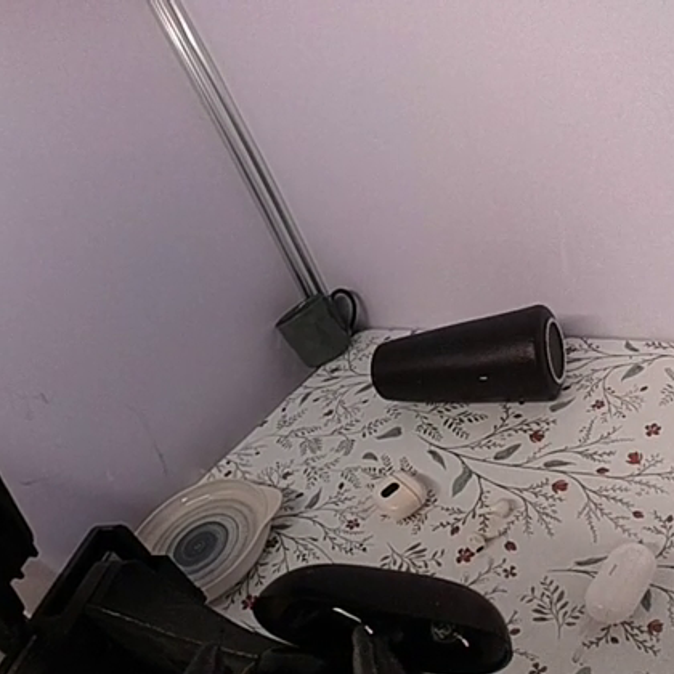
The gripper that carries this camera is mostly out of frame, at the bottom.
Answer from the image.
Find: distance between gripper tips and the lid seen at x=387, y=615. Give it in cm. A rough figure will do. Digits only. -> 2
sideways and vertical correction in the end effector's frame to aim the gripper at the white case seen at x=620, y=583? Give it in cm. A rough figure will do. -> 23 to the right and 17 down
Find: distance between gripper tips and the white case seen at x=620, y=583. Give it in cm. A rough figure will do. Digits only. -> 33
